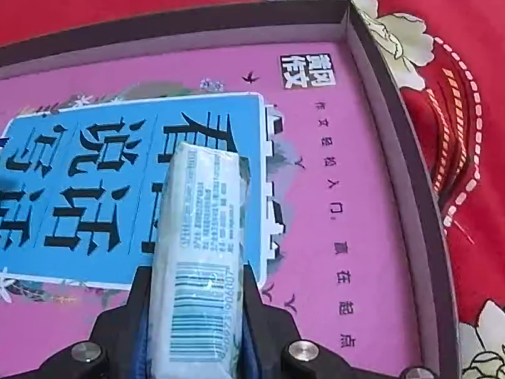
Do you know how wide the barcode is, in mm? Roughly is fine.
around 14 mm
